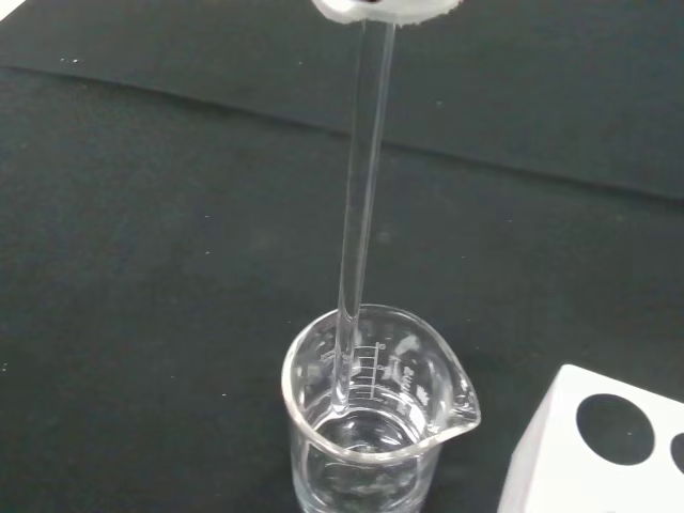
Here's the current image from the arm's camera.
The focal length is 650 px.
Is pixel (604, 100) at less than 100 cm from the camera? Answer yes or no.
yes

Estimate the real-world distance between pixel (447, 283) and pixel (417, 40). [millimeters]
276 mm

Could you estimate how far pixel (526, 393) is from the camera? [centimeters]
35.7 cm

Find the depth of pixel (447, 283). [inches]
15.9 in

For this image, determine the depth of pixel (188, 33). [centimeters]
57.4 cm

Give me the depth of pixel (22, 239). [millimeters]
413 mm

